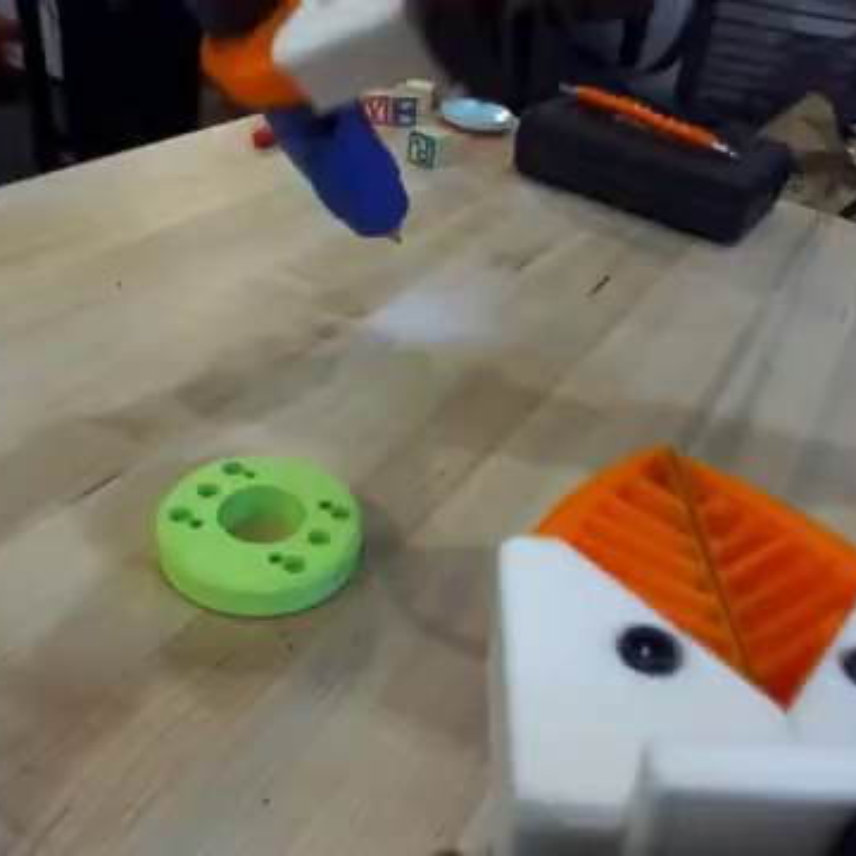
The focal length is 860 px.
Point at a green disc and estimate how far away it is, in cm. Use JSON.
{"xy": [260, 524], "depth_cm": 39.7}
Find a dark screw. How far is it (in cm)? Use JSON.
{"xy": [645, 645], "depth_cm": 11.6}
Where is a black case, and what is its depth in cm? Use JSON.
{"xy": [588, 153], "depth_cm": 78.8}
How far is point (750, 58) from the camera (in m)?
1.754
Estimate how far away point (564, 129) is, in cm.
79.2
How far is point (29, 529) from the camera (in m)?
0.380
